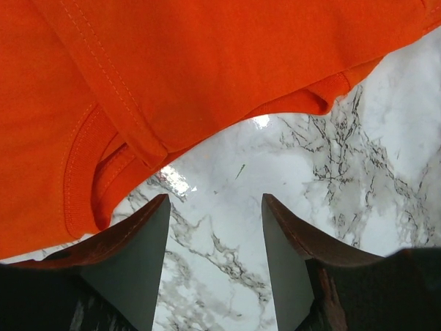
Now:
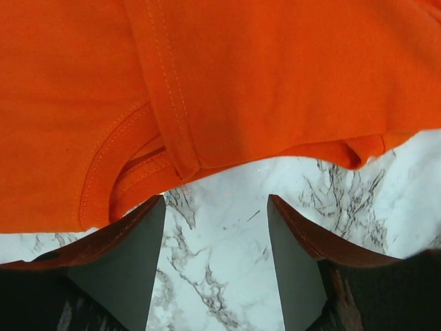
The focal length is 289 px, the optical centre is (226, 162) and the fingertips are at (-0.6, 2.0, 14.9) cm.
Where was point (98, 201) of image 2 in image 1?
[81, 210]
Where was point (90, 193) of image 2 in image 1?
[71, 204]
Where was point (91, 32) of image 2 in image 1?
[21, 49]
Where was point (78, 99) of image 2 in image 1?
[33, 118]
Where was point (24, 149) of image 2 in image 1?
out of view
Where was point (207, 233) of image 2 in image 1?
[200, 201]
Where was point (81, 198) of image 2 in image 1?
[65, 211]
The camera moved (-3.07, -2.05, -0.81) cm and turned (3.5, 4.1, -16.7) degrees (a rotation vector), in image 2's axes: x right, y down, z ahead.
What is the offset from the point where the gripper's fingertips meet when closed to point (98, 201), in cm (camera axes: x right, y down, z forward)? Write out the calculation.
Same point in image 1: (81, 210)
Lens distortion: small
Without the rotation = (81, 210) rotated by (-3.5, -4.1, 16.7) degrees = (42, 181)
Disparity in x = 42 - 98 = -56 px
Pixels from centre = 42 - 226 = -184 px
Depth = (focal length · move right - pixels from centre · move ahead) / disparity = (289 · (-3.07) - (-184) · (-0.81)) / (-56) = (-887.23 - 149.04) / (-56) = -1036.27 / (-56) = 18.5 cm
Right of the camera = (x - centre x) · depth / focal length = (98 - 226) · 18.5 / 289 = -8.2 cm
Down from the camera = (y - centre y) · depth / focal length = (201 - 162) · 18.5 / 289 = 2.5 cm
Offset = (right, down, depth) - fingertips = (-8.2, 2.5, 18.5) - (-0.6, 2.0, 14.9) = (-7.6, 0.5, 3.6) cm
Between the fingers? no
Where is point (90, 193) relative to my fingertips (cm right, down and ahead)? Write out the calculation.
Same point in image 1: (71, 204)
Lens distortion: small
Without the rotation = (71, 204) rotated by (-3.5, -4.1, 16.7) degrees = (34, 172)
Disparity in x = 34 - 90 = -56 px
Pixels from centre = 34 - 226 = -192 px
Depth = (focal length · move right - pixels from centre · move ahead) / disparity = (289 · (-3.07) - (-192) · (-0.81)) / (-56) = (-887.23 - 155.52) / (-56) = -1042.75 / (-56) = 18.6 cm
Right of the camera = (x - centre x) · depth / focal length = (90 - 226) · 18.6 / 289 = -8.8 cm
Down from the camera = (y - centre y) · depth / focal length = (193 - 162) · 18.6 / 289 = 2.0 cm
Offset = (right, down, depth) - fingertips = (-8.8, 2.0, 18.6) - (-0.6, 2.0, 14.9) = (-8.2, 0.0, 3.7) cm
Between the fingers? no
